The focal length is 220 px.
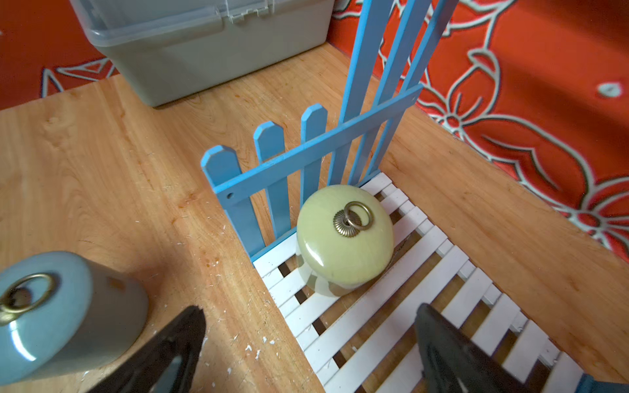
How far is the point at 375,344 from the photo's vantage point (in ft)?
0.714

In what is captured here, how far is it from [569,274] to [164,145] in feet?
1.922

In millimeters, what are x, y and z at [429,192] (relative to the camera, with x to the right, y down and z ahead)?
(184, 0, 331)

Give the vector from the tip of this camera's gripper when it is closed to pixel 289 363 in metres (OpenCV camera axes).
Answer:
(-0.019, 0.107, 0.121)

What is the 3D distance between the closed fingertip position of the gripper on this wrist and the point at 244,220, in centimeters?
11.2

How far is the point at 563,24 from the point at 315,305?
0.433m

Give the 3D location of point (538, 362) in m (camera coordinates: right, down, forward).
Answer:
(0.236, 0.164, 0.225)

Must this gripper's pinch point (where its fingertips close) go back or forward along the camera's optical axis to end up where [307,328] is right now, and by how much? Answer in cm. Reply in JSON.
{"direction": "forward", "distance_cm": 12.5}

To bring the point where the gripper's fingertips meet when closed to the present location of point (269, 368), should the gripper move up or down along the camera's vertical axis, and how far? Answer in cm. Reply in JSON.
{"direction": "down", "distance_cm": 11.0}

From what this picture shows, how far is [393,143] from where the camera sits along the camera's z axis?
0.377m

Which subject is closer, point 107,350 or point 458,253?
point 107,350

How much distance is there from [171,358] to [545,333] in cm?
34.7

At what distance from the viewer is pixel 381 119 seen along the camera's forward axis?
20.7 cm

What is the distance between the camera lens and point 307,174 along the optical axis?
0.660ft

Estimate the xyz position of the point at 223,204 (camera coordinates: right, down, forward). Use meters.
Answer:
(-0.058, 0.008, 0.152)

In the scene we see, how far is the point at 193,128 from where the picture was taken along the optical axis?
0.368 meters

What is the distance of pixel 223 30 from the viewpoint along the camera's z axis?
360mm

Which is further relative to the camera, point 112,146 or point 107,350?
point 112,146

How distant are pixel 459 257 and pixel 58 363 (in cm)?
37.4

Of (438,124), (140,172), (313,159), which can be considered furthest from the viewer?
(438,124)

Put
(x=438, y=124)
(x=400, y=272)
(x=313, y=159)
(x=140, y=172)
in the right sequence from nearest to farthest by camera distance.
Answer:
(x=313, y=159) → (x=400, y=272) → (x=140, y=172) → (x=438, y=124)

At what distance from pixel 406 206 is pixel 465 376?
0.248 meters

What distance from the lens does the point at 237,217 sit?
18.1 cm

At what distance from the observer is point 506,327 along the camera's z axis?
0.231m

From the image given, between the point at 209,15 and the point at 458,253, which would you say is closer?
the point at 458,253

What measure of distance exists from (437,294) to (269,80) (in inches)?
17.14

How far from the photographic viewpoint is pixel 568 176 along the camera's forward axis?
1.065 feet
